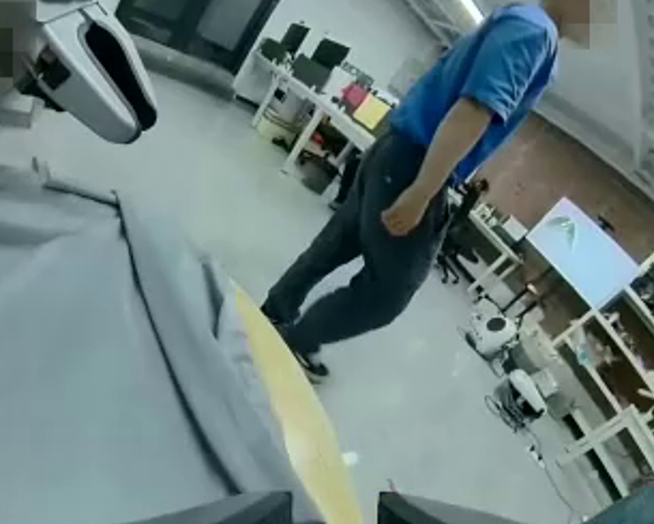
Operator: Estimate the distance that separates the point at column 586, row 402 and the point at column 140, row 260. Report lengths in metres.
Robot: 4.55 m
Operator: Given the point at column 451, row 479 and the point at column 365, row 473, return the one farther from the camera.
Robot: The point at column 451, row 479
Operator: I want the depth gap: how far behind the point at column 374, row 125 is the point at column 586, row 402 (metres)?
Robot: 0.53 m
